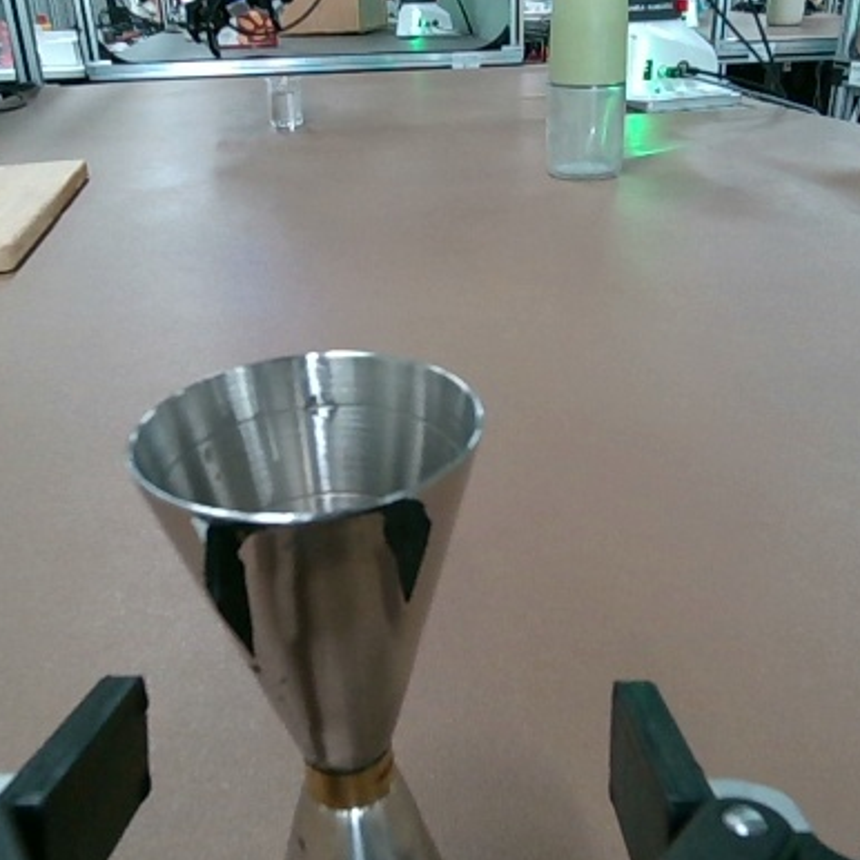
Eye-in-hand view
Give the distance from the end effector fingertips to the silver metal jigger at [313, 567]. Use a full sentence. The gap from the gripper tips to the silver metal jigger at [313, 567] is around 7.5 cm.
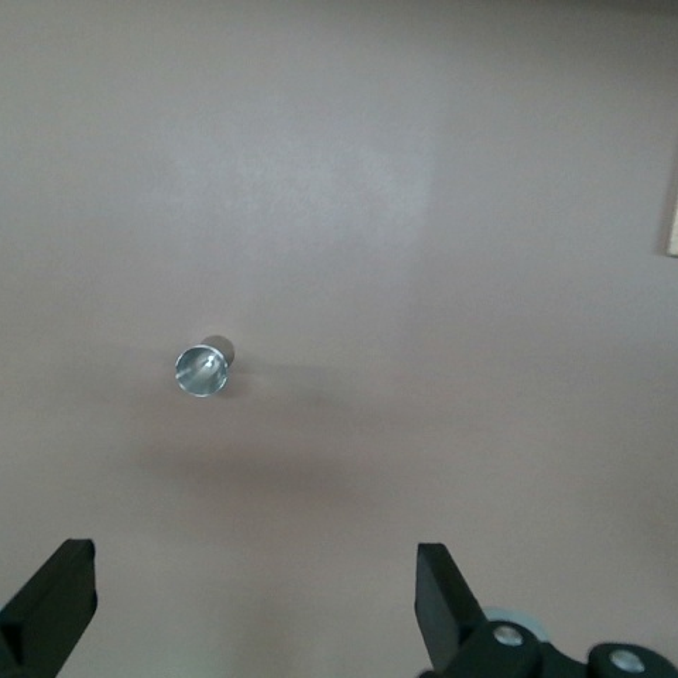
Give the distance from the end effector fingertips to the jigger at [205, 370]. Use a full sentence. The gap from the gripper tips to the jigger at [205, 370] is around 36.0 cm.
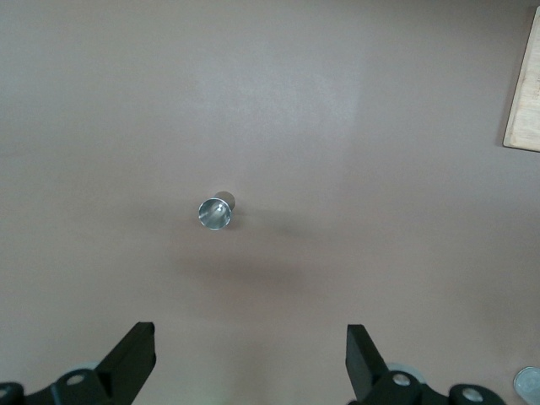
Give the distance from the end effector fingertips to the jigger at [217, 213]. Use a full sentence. The gap from the gripper tips to the jigger at [217, 213] is around 34.1 cm.
